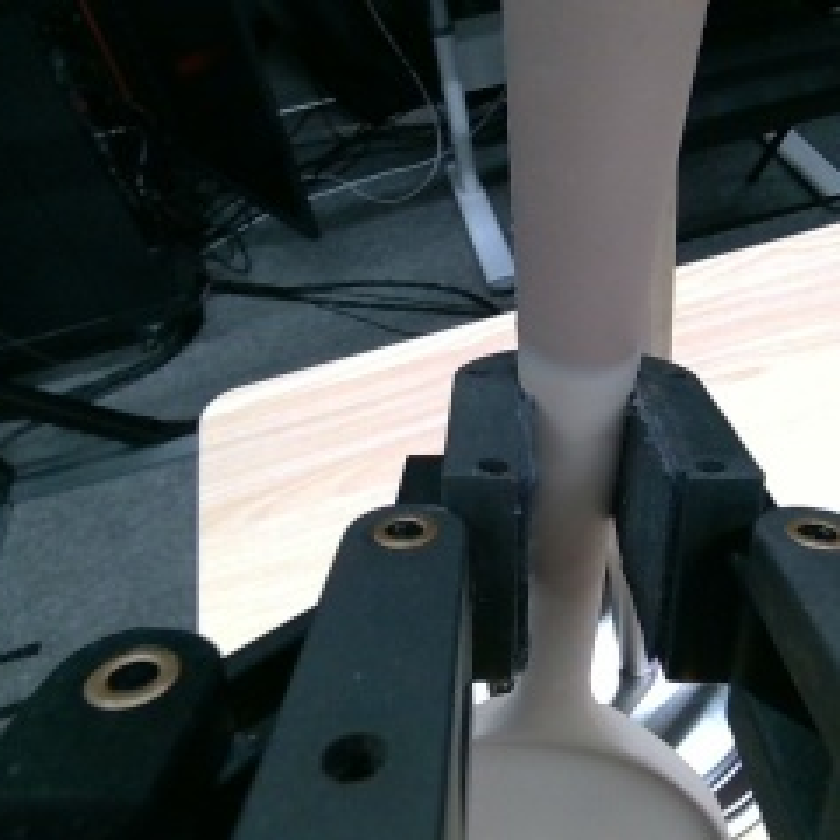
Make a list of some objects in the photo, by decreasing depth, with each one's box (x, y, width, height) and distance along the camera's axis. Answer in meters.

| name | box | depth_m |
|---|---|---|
| black cable | [301, 122, 133, 60] | 2.089 |
| black cable | [200, 196, 66, 80] | 1.851 |
| black cable | [210, 280, 294, 56] | 1.653 |

